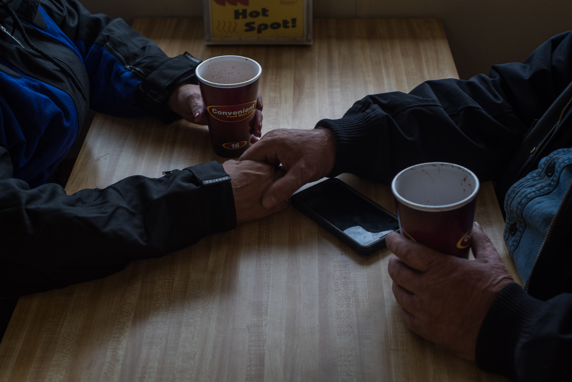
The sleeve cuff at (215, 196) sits 75 cm from the camera.
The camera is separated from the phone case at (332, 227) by 75 cm.
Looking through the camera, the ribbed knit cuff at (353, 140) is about 81 cm away.
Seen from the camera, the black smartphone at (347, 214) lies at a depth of 77 cm.
